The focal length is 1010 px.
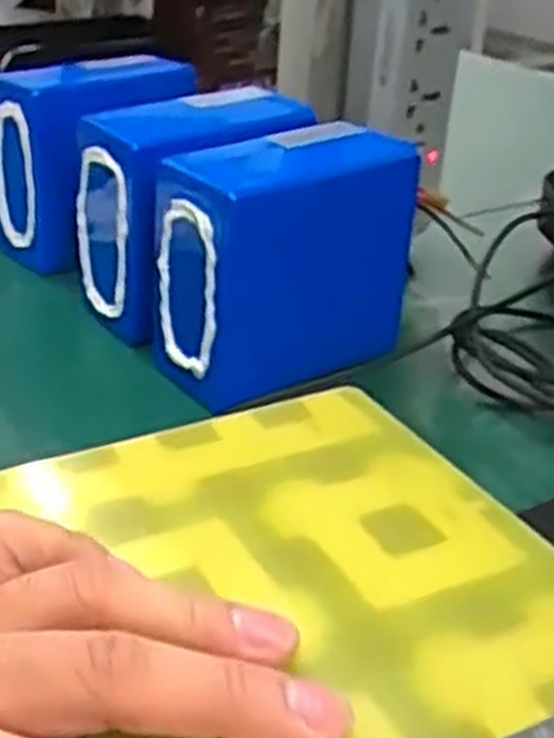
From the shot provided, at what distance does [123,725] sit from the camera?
0.214 metres

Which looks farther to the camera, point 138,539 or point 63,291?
point 63,291

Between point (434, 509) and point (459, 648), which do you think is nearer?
point (459, 648)

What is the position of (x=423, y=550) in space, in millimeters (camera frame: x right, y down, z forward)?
(39, 49, 288)

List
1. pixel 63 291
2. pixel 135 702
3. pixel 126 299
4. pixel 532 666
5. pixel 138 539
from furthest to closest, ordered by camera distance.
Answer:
1. pixel 63 291
2. pixel 126 299
3. pixel 138 539
4. pixel 532 666
5. pixel 135 702

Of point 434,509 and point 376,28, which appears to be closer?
point 434,509

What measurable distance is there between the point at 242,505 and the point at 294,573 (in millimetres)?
32

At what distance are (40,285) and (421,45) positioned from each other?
331 millimetres

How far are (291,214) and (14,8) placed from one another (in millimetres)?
971

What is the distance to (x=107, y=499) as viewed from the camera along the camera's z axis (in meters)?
0.296

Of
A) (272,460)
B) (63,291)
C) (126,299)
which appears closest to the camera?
(272,460)

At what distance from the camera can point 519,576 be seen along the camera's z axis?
28.1 cm

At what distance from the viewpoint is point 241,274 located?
1.912 ft

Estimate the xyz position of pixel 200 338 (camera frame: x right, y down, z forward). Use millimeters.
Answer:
(-47, -19, 613)

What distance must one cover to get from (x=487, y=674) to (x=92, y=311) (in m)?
0.507

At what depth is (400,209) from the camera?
631 mm

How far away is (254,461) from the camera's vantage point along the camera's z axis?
319 mm

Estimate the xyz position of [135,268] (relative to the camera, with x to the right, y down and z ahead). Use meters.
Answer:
(-0.093, -0.066, 0.656)

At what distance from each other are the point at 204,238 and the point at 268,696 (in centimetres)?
38.9

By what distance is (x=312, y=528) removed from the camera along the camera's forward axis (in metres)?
0.292

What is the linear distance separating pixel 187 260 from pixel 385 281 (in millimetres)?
127

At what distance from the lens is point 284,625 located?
0.809ft

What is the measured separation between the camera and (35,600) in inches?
9.07
